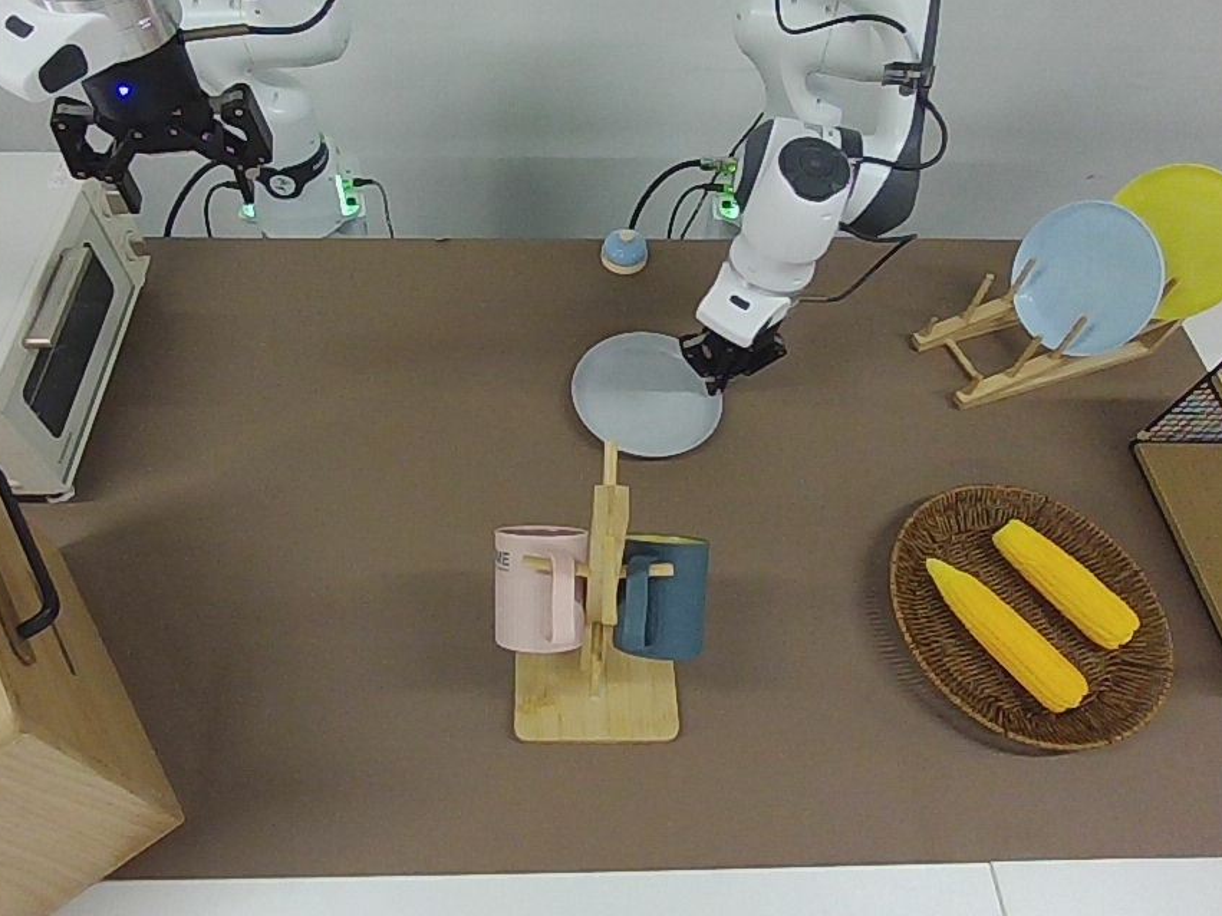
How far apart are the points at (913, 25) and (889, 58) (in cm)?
4.3
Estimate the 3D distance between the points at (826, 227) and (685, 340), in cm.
23.9
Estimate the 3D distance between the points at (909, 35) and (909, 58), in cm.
2.1
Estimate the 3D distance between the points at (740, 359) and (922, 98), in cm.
33.2
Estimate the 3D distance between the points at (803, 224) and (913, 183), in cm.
15.2
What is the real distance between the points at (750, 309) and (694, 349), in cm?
13.2
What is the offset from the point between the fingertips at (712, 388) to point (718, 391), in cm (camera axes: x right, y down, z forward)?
0.5, 0.4, -1.1
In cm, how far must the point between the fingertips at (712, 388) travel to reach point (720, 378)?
3.8
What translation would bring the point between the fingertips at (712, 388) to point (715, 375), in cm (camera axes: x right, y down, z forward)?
-0.4, -1.5, -4.3
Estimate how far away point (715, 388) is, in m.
1.086
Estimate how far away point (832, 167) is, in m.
0.809
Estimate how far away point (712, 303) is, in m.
0.902
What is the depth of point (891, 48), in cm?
88.4
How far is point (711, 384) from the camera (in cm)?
108.4
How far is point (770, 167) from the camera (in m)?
0.827
